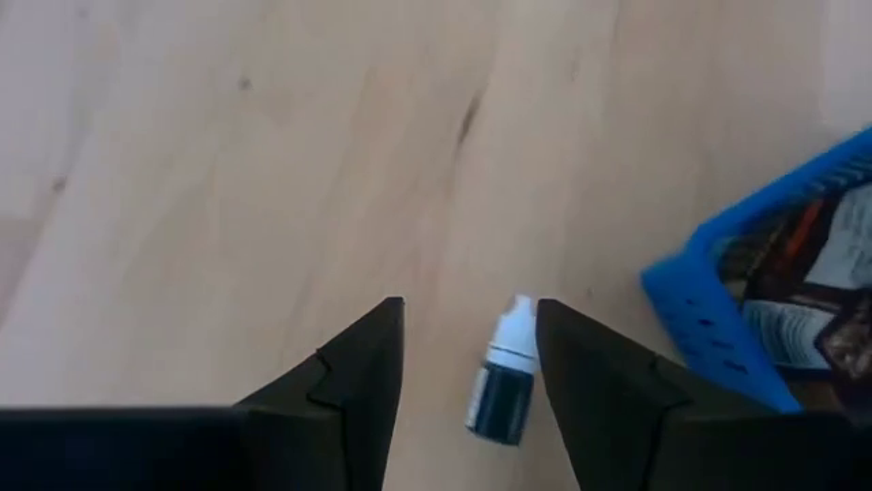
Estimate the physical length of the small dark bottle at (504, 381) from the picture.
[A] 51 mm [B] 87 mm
A
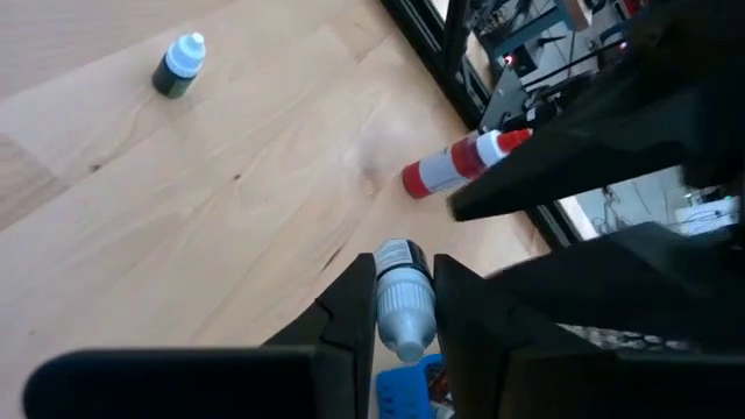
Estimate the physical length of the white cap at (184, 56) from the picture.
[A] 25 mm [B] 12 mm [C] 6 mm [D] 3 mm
A
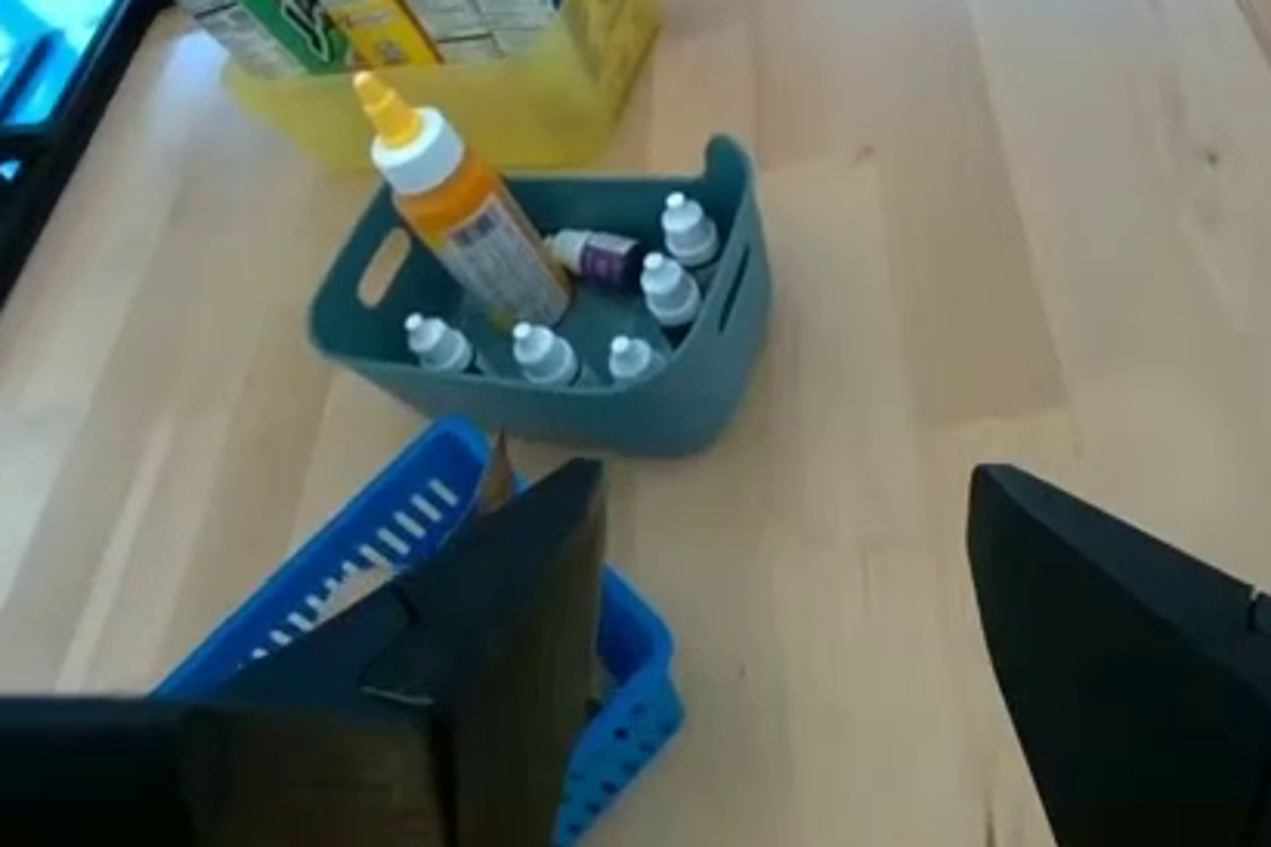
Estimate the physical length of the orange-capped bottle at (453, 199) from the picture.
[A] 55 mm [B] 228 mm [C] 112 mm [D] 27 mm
C
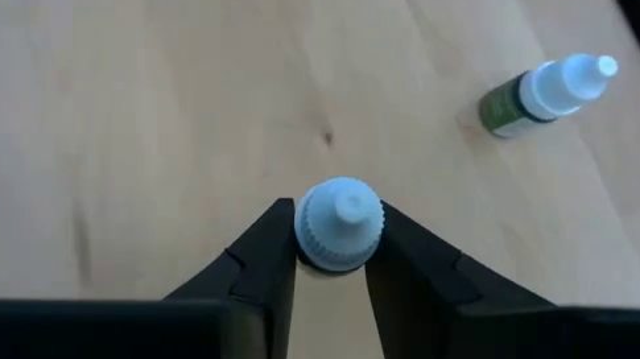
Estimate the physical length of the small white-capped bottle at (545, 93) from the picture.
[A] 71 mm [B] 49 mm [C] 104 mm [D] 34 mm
B
